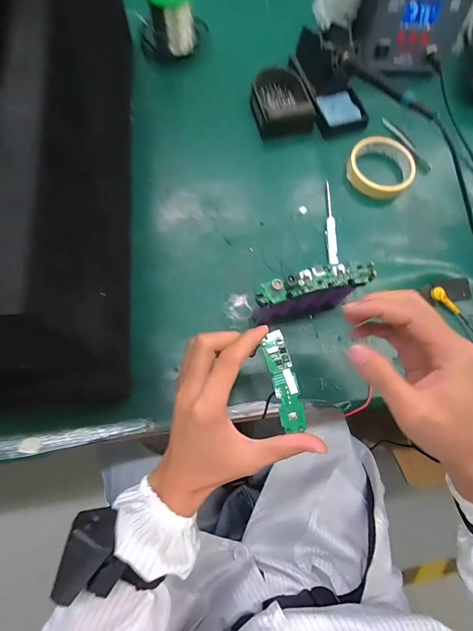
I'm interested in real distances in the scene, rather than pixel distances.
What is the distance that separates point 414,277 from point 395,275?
23 mm

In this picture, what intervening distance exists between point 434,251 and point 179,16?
498 millimetres

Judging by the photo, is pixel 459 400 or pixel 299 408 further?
pixel 299 408

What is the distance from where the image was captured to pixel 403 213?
0.437 meters

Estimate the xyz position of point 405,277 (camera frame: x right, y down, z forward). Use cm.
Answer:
(21.3, -4.8, 40.2)

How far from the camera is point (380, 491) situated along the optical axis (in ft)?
1.577

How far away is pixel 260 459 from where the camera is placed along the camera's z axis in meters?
0.242

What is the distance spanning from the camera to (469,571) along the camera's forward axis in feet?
0.890

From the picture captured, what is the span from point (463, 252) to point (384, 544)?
0.410 meters

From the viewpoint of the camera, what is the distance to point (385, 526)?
0.446 m

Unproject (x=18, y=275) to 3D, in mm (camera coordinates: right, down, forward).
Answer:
(-91, -17, 133)

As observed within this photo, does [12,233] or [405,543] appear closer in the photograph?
[12,233]

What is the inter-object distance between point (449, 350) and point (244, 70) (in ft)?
1.772

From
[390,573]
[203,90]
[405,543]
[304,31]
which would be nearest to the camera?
[390,573]

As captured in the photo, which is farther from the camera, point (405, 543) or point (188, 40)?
point (405, 543)

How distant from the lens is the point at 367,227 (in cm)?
43.1

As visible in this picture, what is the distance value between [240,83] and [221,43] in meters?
0.068

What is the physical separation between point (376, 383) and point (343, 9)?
60.2 centimetres

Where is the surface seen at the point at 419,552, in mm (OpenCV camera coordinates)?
(349, 454, 611)

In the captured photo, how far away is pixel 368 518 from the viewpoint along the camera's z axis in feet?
1.393

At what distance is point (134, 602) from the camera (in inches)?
9.73

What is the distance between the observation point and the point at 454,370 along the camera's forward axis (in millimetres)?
209

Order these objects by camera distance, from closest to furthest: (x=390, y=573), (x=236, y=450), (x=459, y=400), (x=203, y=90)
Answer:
(x=459, y=400)
(x=236, y=450)
(x=390, y=573)
(x=203, y=90)
